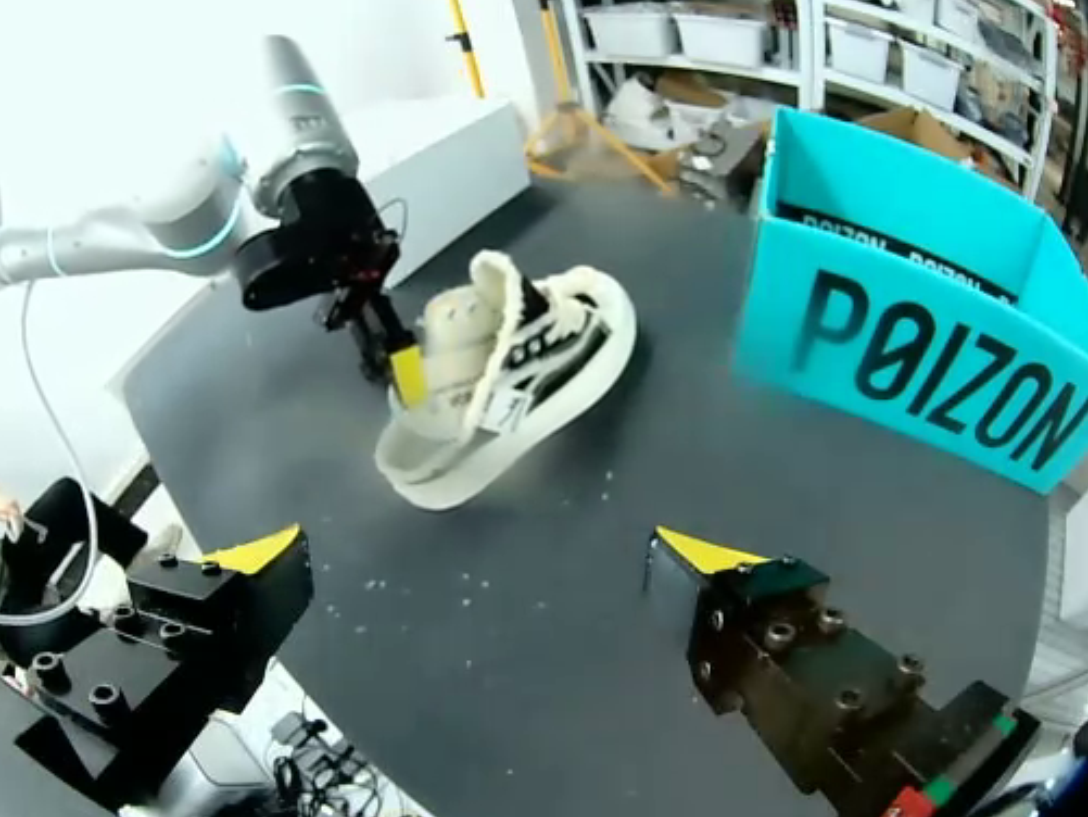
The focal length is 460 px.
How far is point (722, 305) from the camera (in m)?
0.41
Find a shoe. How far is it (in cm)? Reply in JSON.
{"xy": [515, 370], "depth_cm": 32.7}
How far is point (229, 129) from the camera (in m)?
0.30
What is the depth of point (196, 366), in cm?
57.0
